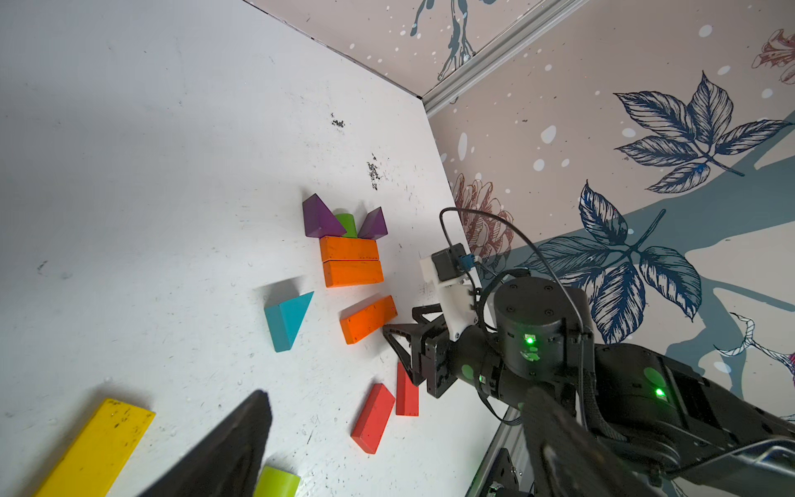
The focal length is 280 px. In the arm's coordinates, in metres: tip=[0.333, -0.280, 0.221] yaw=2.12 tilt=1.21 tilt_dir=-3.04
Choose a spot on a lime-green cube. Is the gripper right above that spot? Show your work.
Lime-green cube: at (345, 224)
Where the gripper would land: (195, 411)
Gap right in the image: about 0.107 m
Gap up in the image: about 0.205 m
Image right, in the arm's axes = (cos(yaw), sin(yaw)) = (cos(2.12), sin(2.12)) = (-0.522, 0.853)
Image up, in the arm's axes = (-sin(yaw), cos(yaw)) = (-0.853, -0.522)
Move = gap right * image right + gap up * image up = 0.107 * (-0.522, 0.853) + 0.205 * (-0.853, -0.522) = (-0.231, -0.016) m
Target = tip + move = (0.333, -0.280) + (-0.231, -0.016) = (0.102, -0.296) m
Distance to move = sqrt((-0.231)^2 + (-0.016)^2) = 0.232 m
Lined up (within 0.02 m)? 0.232 >= 0.02, so no
